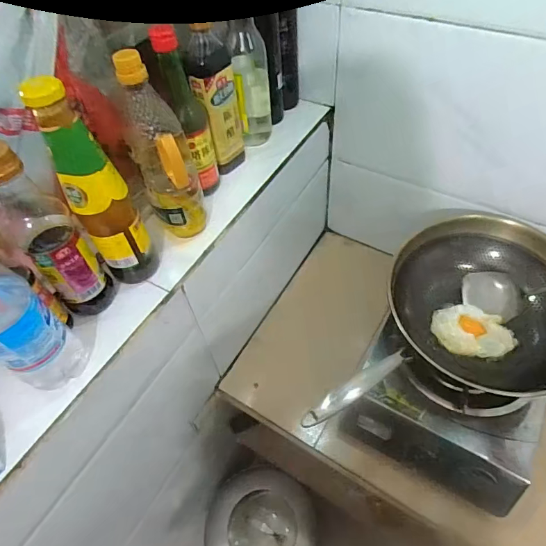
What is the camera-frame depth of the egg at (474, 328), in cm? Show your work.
Opposite edges: (430, 327), (517, 340)
Real size across the line of sight: about 15.2 cm
Size in the image = sqrt((517 - 430)^2 + (340 - 327)^2) = 88 px
Focal length: about 410 px
Distance = focal length * real size / size in the image = 410 * 15.2 / 88 = 70.8 cm
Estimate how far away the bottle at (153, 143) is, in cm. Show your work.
Opposite edges: (125, 49), (191, 237)
Real size across the line of sight: about 26.1 cm
Size in the image = sqrt((191 - 125)^2 + (237 - 49)^2) = 199 px
Distance = focal length * real size / size in the image = 410 * 26.1 / 199 = 53.8 cm
